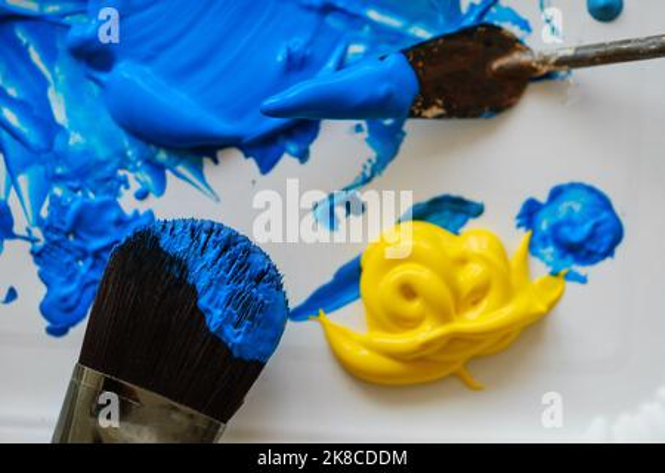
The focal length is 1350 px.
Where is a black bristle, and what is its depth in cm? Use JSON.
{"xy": [163, 331], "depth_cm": 24.1}
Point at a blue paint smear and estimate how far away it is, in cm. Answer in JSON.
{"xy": [352, 269], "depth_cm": 26.6}
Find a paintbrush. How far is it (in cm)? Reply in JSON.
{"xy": [175, 336], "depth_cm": 24.1}
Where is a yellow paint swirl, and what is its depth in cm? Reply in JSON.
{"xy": [438, 305], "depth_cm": 25.7}
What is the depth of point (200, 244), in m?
0.24
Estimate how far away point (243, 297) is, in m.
0.24
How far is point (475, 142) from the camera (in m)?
0.27
